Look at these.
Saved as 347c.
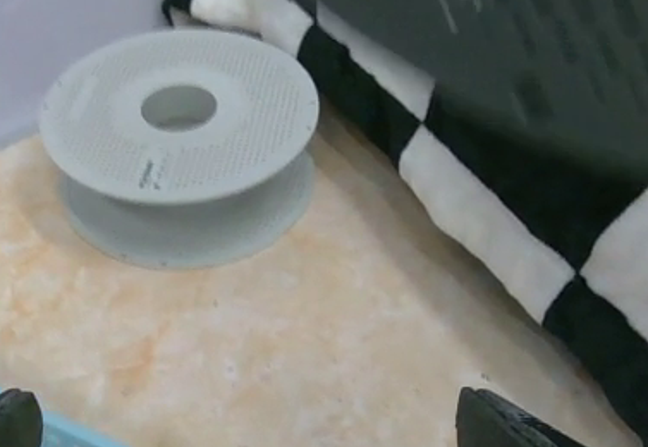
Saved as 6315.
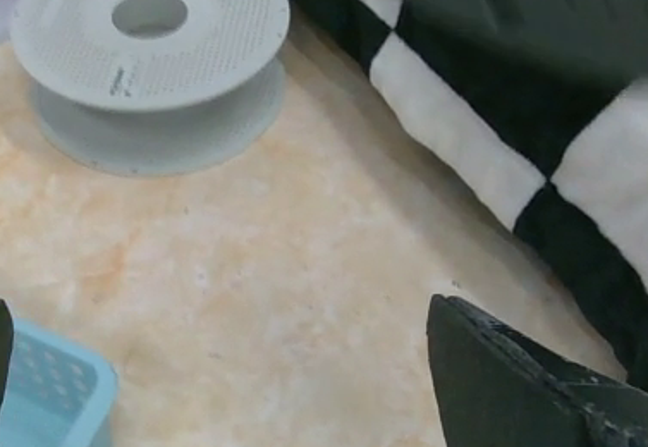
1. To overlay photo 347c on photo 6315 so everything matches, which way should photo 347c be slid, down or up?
Up.
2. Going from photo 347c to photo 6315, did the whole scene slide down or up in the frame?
Up.
